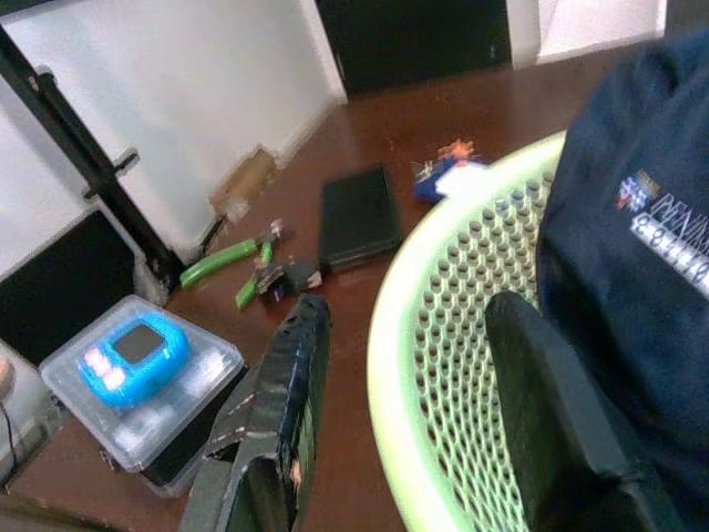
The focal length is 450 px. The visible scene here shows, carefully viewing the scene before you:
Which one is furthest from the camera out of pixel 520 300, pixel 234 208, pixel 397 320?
pixel 234 208

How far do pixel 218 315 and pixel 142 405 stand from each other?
13.3 centimetres

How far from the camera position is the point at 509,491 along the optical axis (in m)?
0.190

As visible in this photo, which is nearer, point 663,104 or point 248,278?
point 663,104

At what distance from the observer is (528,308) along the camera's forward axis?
9.1cm

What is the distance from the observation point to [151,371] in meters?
0.267

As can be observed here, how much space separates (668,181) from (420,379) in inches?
5.71

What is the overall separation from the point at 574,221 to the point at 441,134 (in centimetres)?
33.6

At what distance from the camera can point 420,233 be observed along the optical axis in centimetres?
23.3

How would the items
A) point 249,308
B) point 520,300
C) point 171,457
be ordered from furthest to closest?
point 249,308, point 171,457, point 520,300

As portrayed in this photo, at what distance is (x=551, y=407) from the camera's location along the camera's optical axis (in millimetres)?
70

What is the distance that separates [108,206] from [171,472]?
1124 millimetres

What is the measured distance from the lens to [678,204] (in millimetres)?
196

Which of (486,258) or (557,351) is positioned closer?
(557,351)

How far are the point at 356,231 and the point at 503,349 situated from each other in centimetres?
33.0

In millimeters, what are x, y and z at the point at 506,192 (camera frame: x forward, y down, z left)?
(251, -40, -84)

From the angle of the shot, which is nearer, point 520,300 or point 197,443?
point 520,300

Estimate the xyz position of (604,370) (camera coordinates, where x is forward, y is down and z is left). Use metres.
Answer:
(0.211, 0.050, -0.117)

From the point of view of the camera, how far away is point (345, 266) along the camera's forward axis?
394 mm

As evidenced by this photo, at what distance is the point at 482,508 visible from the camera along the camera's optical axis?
16.1 cm

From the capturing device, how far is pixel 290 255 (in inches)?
17.17

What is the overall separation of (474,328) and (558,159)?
4.14 inches

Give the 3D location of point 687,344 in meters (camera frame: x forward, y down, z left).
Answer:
(0.169, 0.030, -0.125)
